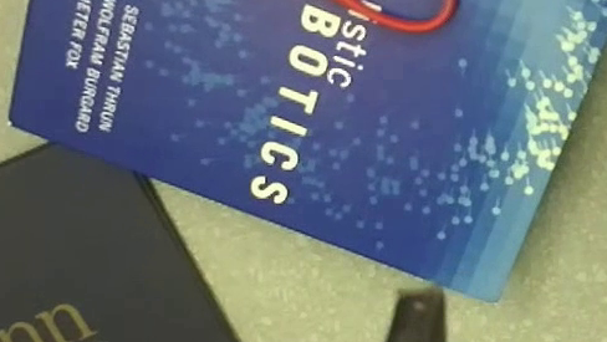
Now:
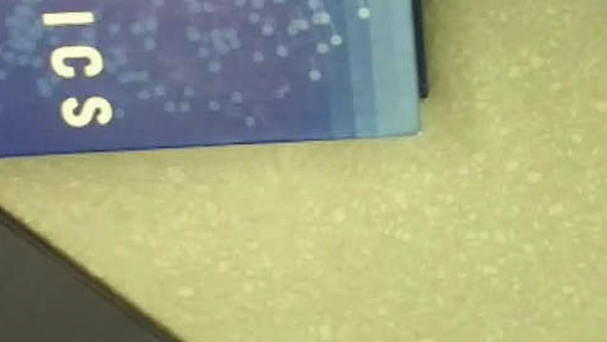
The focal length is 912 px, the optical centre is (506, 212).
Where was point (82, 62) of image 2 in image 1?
[282, 158]
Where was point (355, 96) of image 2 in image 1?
[462, 261]
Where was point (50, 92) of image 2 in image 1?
[250, 166]
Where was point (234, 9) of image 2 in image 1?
[407, 169]
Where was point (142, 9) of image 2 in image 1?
[342, 142]
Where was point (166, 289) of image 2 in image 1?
[254, 313]
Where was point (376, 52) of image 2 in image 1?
[491, 238]
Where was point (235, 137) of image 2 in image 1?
[364, 251]
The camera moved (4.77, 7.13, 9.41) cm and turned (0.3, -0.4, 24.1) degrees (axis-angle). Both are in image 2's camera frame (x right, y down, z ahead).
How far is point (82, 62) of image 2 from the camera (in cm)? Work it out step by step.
Match in image 1: (282, 158)
Lens distortion: small
Corrected for the turn = (282, 158) rotated by (-0.3, 0.4, -24.1) degrees = (287, 257)
Disparity in x = 287 - 82 = 205 px
Pixels from centre = 287 - 506 = -219 px
Depth = (focal length * move right - pixels from centre * move ahead) / disparity = (912 * 4.77 - (-219) * 9.41) / 205 = (4350.24 - (-2060.79)) / 205 = 6411.03 / 205 = 31.3 cm
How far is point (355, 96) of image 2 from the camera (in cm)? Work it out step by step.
Match in image 1: (462, 261)
Lens distortion: small
Corrected for the turn = (462, 261) rotated by (-0.3, 0.4, -24.1) degrees = (493, 278)
Disparity in y = 278 - 96 = 182 px
Pixels from centre = 278 - 212 = 66 px
Depth = (focal length * move down - pixels from centre * move ahead) / disparity = (912 * 7.13 - 66 * 9.41) / 182 = (6502.56 - 621.06) / 182 = 5881.5 / 182 = 32.3 cm
